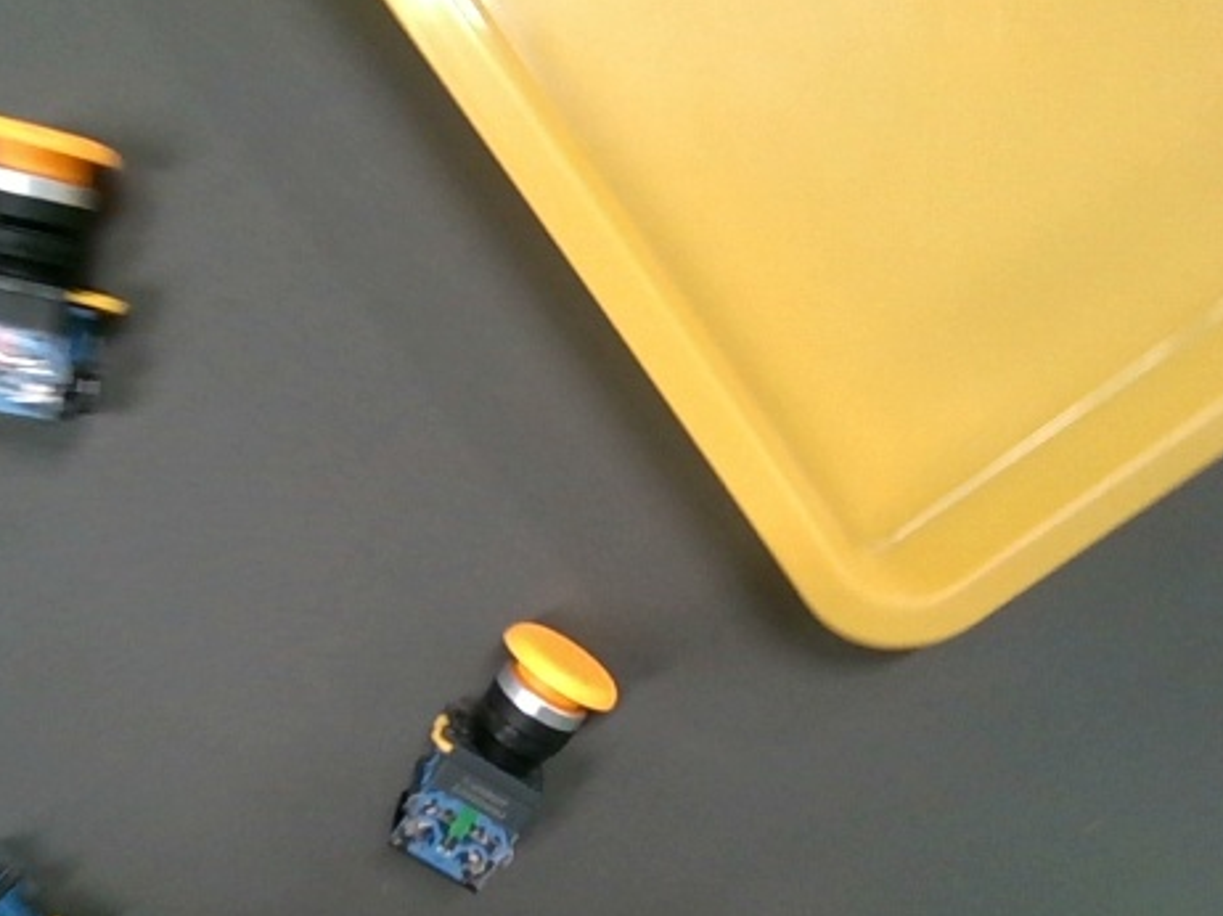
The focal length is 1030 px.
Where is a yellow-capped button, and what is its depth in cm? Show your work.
Pixel: (551, 663)
Endpoints: (504, 633), (612, 705)
Size in pixels = √((612 - 504)² + (705 - 633)²) = 130 px
True size ≈ 3.8 cm
Depth = focal length · true size / size in pixels = 1030 · 3.8 / 130 = 30.1 cm
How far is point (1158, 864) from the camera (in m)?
0.351
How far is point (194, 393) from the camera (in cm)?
30.9
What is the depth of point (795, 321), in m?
0.303
